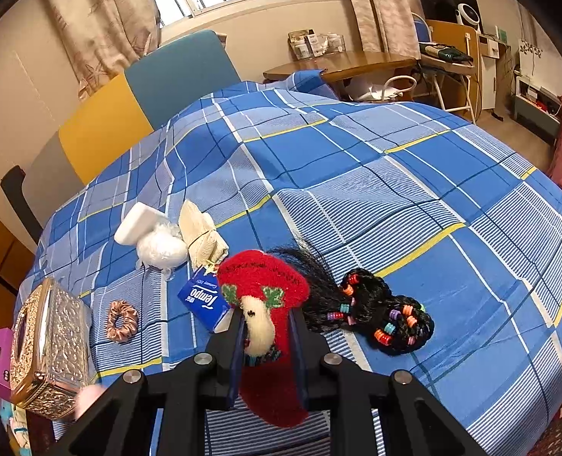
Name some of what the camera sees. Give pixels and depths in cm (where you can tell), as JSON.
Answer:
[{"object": "white foam block", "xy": [136, 223], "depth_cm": 24.7}, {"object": "red knitted sock", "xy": [268, 286], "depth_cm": 10.9}, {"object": "pink satin scrunchie", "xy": [122, 321]}, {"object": "blue tissue pack", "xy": [205, 302], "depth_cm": 19.3}, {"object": "beige cloth roll", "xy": [200, 233], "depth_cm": 27.3}, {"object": "gold embossed tissue box", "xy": [49, 347]}]

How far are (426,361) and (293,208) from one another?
0.700ft

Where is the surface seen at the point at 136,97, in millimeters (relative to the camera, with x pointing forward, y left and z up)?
(658, 526, 509)

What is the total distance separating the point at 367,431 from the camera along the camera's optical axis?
40mm

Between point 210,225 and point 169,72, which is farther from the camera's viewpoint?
point 169,72

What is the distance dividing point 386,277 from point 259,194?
0.638 ft

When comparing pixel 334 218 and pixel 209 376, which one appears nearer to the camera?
pixel 209 376

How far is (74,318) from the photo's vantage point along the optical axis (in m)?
0.206

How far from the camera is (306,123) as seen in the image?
1.376 feet

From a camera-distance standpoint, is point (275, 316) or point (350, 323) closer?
point (275, 316)

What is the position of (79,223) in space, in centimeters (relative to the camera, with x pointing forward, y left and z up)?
(48.3, 56.5, 3.1)

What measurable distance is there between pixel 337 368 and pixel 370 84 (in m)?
0.988

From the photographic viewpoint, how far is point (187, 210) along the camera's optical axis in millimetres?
293

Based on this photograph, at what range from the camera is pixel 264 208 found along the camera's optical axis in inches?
11.82

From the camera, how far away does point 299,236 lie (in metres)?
0.254

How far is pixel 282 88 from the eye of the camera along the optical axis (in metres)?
0.758

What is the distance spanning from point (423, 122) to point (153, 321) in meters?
0.533

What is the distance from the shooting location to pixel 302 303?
10.9 centimetres
